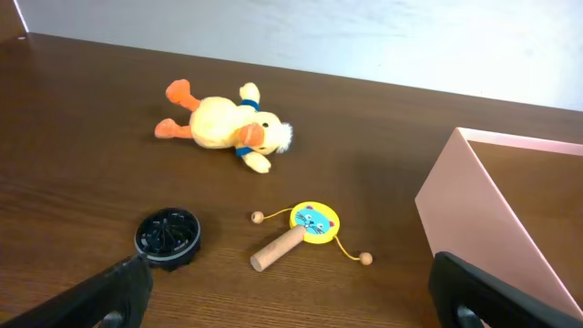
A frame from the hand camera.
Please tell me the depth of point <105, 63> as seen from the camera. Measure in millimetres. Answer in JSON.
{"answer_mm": 516}
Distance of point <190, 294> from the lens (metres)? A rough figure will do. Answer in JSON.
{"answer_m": 0.23}
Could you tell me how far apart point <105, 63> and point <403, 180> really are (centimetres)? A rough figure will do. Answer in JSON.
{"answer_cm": 53}
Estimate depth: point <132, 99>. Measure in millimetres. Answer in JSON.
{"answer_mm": 436}
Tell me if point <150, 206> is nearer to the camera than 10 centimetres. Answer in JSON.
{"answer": false}
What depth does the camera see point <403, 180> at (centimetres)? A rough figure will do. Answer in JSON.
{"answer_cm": 37}
